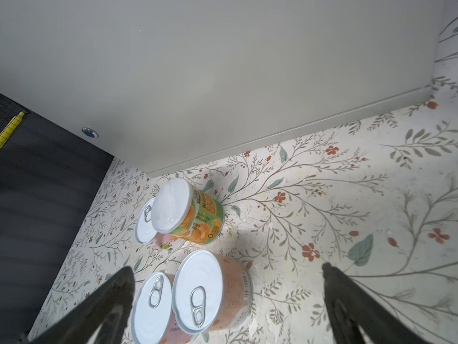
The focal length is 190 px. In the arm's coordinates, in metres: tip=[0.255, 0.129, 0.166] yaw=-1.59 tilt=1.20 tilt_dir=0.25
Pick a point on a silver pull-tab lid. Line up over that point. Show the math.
Silver pull-tab lid: pixel (199, 310)
Where the gripper would land: (313, 301)
Error right in the image ≈ -0.103 m
Error up in the image ≈ -0.006 m
Image right, in the arm's axes = (cos(yaw), sin(yaw)) = (cos(-1.59), sin(-1.59)) = (-0.019, -1.000)
Image up, in the arm's axes = (-sin(yaw), cos(yaw)) = (1.000, -0.019)
Move = error right × image right + error up × image up = -0.103 × (-0.019, -1.000) + (-0.006) × (1.000, -0.019) = (-0.004, 0.103) m
Goal = tip + move = (0.255, 0.129) + (-0.004, 0.103) = (0.251, 0.232) m
Length of the move = √((-0.004)² + 0.103²) = 0.103 m
Lined up already (within 0.02 m)? 0.103 ≥ 0.02, so no
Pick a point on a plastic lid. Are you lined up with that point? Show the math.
Plastic lid: pixel (174, 197)
Where the gripper would land: (313, 301)
Error right in the image ≈ -0.135 m
Error up in the image ≈ 0.114 m
Image right, in the arm's axes = (cos(yaw), sin(yaw)) = (cos(-1.59), sin(-1.59)) = (-0.019, -1.000)
Image up, in the arm's axes = (-sin(yaw), cos(yaw)) = (1.000, -0.019)
Move = error right × image right + error up × image up = -0.135 × (-0.019, -1.000) + 0.114 × (1.000, -0.019) = (0.117, 0.133) m
Goal = tip + move = (0.255, 0.129) + (0.117, 0.133) = (0.372, 0.262) m
Length of the move = √(0.117² + 0.133²) = 0.177 m
Lined up (within 0.02 m)? 0.177 ≥ 0.02, so no
